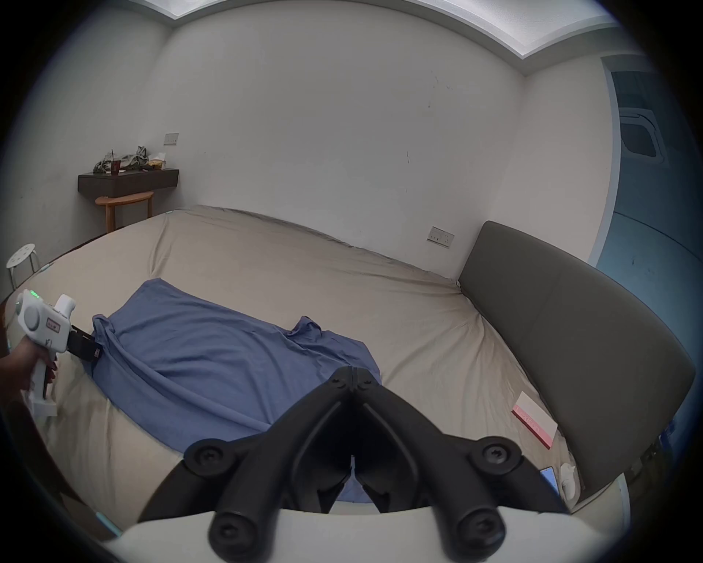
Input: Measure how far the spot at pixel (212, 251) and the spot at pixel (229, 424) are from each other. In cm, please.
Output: 68.1 centimeters.
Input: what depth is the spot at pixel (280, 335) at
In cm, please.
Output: 46.7 centimeters.
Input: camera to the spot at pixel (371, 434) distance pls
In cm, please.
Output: 7.2 centimeters.
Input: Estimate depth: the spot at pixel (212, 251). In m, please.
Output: 0.712 meters.
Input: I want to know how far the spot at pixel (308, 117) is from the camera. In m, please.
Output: 0.999 meters.
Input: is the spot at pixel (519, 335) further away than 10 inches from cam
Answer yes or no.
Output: Yes.
